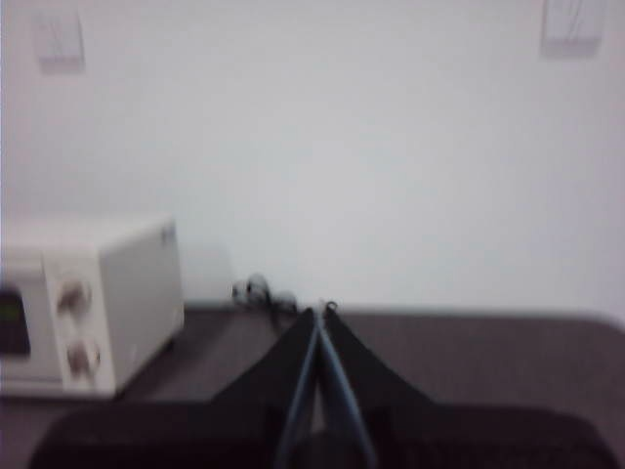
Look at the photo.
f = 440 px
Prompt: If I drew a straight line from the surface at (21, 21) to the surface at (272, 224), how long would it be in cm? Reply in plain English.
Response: A straight line from the surface at (21, 21) to the surface at (272, 224) would be 56.3 cm long.

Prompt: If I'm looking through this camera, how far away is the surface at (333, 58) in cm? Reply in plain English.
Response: The distance between the camera and the surface at (333, 58) comes out to 73.9 cm.

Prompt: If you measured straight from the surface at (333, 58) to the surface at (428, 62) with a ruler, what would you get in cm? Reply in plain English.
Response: In the real scene, the surface at (333, 58) and the surface at (428, 62) are separated by 15.6 cm, point to point.

